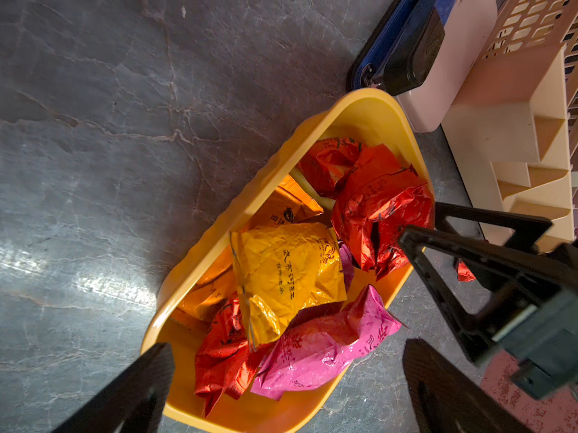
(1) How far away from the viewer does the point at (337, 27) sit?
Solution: 21.4cm
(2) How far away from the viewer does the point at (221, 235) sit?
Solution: 13.6cm
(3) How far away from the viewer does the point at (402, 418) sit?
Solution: 43.2cm
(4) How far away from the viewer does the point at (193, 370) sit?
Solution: 16.6cm
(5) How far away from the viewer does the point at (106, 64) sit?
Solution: 14.5cm
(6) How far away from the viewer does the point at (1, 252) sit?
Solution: 13.9cm
